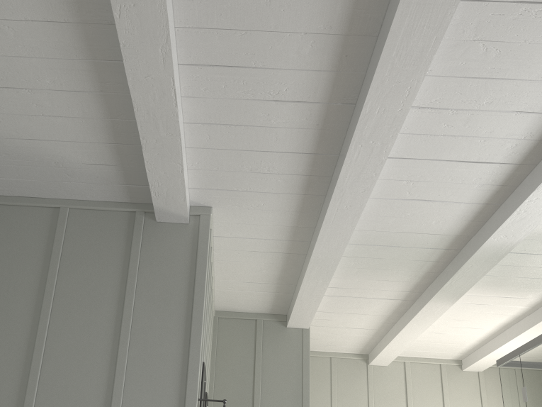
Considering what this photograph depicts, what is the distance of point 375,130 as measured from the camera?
8.07 feet

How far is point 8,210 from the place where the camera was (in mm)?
3183

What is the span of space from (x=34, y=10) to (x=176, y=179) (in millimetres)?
1001

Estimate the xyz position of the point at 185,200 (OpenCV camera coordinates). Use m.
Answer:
(-0.41, -0.02, 3.00)

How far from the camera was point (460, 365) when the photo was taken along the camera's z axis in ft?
19.2

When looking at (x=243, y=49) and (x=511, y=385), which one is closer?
(x=243, y=49)

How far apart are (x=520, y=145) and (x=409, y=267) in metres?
1.38

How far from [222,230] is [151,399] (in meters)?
1.07

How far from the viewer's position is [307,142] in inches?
107

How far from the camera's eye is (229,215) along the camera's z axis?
3.34m

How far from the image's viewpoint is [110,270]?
3.07 metres

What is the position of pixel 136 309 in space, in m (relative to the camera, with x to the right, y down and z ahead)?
(-0.66, 0.52, 2.99)

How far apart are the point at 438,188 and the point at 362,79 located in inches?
36.3

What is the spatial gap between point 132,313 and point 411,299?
2.20m

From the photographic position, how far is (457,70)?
230 cm

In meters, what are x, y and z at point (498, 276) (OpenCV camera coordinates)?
(1.40, 0.45, 4.00)

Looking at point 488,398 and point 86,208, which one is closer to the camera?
point 86,208

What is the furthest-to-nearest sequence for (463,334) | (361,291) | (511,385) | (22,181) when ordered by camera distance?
(463,334)
(361,291)
(511,385)
(22,181)

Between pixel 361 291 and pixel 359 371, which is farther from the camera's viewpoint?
pixel 359 371

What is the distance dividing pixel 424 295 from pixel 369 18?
262 cm

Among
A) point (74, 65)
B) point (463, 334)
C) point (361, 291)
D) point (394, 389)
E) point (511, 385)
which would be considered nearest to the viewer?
point (74, 65)

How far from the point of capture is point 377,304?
4.56 m

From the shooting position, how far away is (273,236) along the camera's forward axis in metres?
3.57
